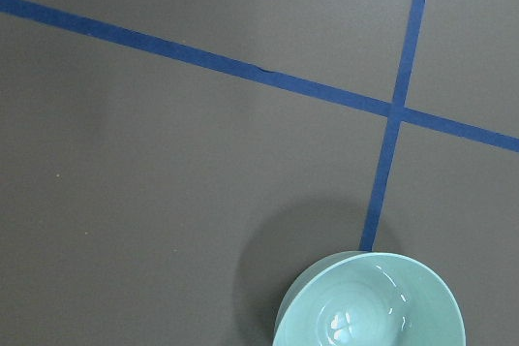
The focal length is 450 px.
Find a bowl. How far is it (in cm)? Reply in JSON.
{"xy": [355, 298], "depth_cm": 29.7}
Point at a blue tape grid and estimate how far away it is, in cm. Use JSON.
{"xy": [12, 6], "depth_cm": 25.6}
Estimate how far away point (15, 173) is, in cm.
25.5
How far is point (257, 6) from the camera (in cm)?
29.0
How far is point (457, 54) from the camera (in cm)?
32.5
